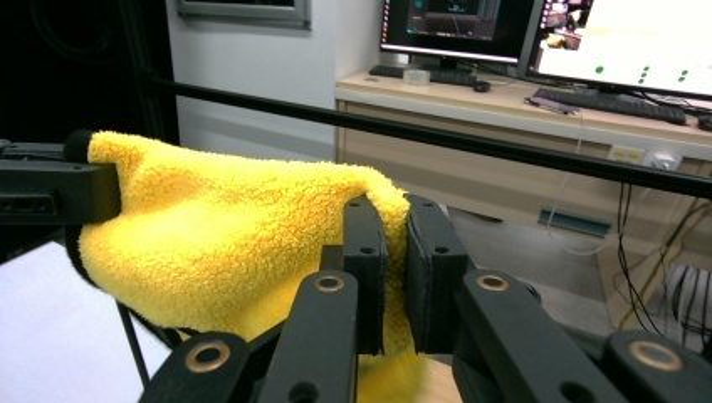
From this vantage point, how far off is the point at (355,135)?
148.5 cm
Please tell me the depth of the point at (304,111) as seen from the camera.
115.1 cm
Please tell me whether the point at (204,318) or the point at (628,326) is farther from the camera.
The point at (628,326)
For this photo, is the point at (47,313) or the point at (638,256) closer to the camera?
The point at (47,313)
